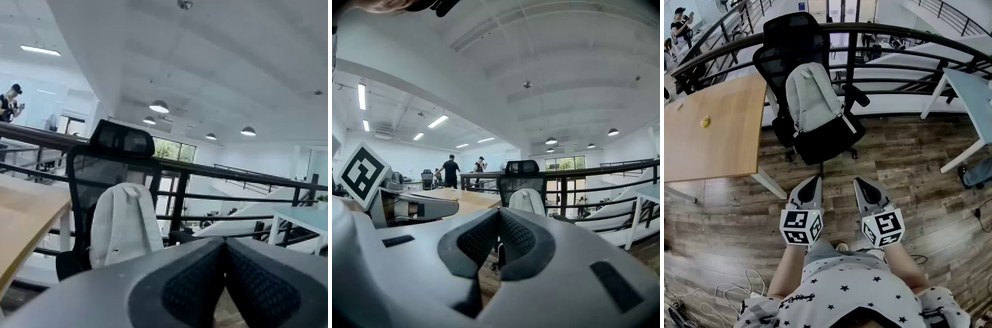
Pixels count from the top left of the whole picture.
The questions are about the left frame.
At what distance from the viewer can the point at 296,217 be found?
3.749 ft

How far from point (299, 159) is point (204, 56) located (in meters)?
4.802

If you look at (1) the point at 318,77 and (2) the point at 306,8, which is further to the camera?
(1) the point at 318,77

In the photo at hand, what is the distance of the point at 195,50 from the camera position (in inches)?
139.85

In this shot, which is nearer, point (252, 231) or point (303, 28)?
point (303, 28)

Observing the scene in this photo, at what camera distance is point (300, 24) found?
65.38 inches

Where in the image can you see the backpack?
(124,222)

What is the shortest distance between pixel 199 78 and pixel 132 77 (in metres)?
2.208

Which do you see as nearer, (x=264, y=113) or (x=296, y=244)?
(x=296, y=244)

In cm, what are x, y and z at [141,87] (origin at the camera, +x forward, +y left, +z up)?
(577.8, 89.7, 264.4)

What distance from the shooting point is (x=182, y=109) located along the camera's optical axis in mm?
6582

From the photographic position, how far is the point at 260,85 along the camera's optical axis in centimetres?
396.4

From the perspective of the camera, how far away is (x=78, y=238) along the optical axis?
2.632ft

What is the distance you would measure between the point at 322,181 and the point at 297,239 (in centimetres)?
401.4

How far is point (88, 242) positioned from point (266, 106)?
6.188m

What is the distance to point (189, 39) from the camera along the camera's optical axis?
10.610ft

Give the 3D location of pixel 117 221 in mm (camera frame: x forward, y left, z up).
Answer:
(690, 191, -228)

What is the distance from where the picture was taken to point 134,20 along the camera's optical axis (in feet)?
10.038
